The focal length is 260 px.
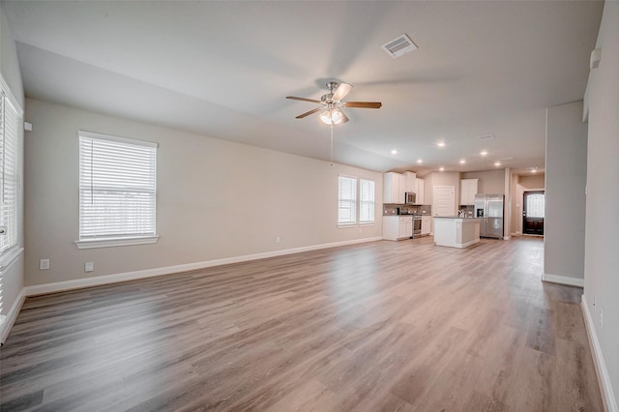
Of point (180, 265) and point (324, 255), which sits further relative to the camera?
point (324, 255)

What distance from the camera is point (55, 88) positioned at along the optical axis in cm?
322

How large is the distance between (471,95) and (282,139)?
11.7 ft

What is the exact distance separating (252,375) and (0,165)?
281cm

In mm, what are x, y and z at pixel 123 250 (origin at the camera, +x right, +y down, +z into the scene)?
(-3012, 728, 4129)

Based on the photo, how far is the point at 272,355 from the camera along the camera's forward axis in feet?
6.87

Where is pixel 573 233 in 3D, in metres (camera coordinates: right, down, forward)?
(4.13, 0.43, 4.00)

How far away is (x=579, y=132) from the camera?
395 cm

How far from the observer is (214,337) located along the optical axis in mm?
2387

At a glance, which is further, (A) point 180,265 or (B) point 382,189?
(B) point 382,189

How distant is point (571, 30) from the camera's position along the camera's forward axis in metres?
2.33

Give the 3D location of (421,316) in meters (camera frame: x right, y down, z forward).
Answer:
(1.24, 1.23, 2.84)

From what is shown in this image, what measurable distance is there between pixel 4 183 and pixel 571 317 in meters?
5.97

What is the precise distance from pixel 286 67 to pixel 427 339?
127 inches

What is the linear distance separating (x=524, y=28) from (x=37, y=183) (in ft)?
19.4

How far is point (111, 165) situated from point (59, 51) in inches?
68.1

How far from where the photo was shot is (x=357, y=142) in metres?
6.43

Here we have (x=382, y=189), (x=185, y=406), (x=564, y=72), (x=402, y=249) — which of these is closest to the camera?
(x=185, y=406)

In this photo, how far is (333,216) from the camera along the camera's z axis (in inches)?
312

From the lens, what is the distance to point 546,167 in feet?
13.8

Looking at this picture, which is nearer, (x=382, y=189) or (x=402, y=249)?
(x=402, y=249)

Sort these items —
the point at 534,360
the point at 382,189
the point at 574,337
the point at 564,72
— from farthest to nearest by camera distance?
the point at 382,189 > the point at 564,72 > the point at 574,337 > the point at 534,360

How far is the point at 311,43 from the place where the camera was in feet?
8.34
